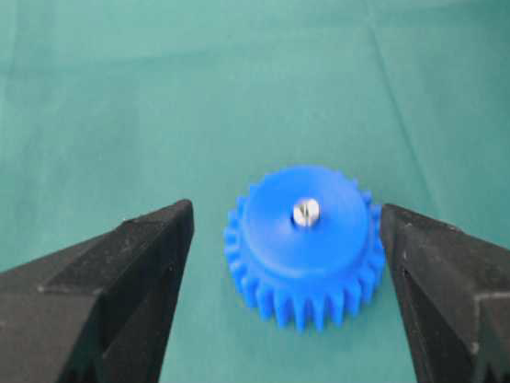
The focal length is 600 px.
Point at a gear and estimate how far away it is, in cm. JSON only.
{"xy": [305, 244], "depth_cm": 26.8}
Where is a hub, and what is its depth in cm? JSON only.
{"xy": [307, 213], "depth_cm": 27.3}
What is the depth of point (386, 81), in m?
0.375
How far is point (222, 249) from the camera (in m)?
0.318
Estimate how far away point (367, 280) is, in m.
0.275
